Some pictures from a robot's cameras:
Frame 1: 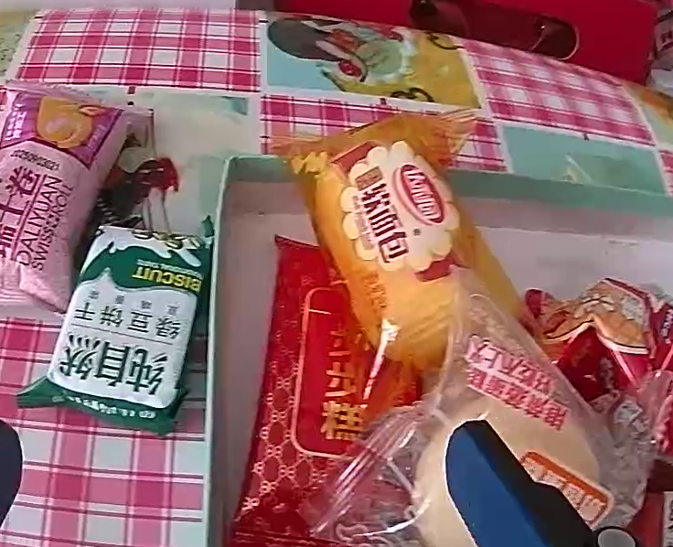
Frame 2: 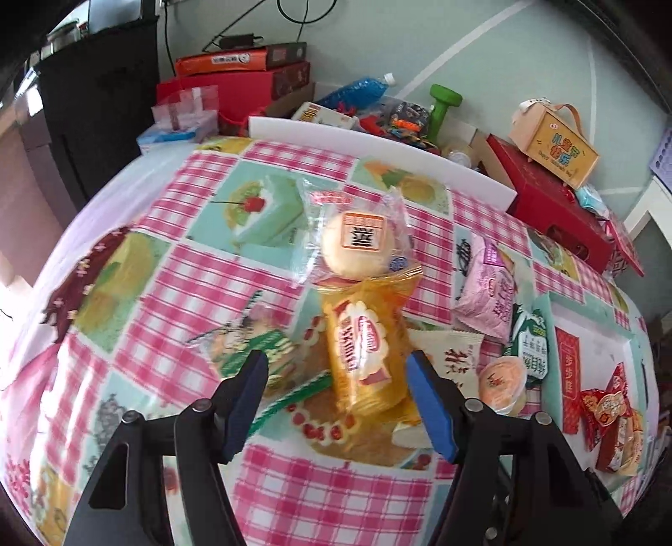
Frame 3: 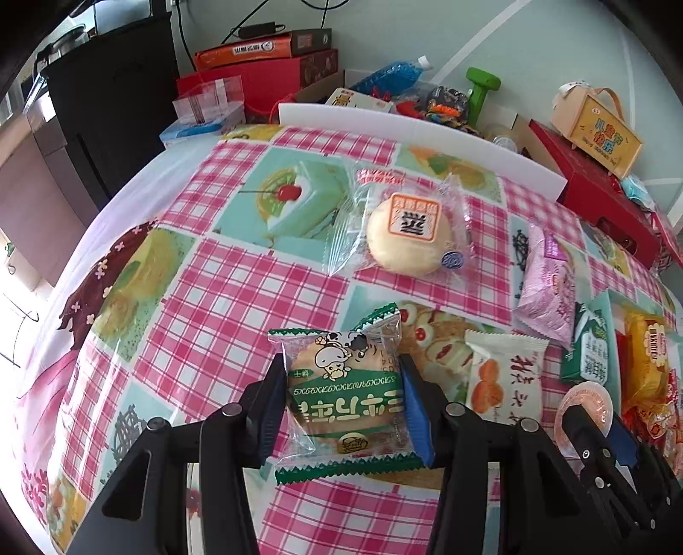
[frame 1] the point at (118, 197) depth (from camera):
22 cm
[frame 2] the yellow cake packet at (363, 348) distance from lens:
13 cm
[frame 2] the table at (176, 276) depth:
18 cm
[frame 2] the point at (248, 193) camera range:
23 cm
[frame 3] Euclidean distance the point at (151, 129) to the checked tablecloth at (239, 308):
52 cm
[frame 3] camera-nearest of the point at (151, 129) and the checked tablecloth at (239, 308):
The checked tablecloth at (239, 308)
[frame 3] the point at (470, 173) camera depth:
23 cm
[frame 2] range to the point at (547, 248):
27 cm
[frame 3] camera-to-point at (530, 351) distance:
14 cm
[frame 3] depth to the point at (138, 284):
17 cm
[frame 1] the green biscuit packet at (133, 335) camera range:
16 cm
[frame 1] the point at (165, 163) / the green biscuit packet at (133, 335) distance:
10 cm
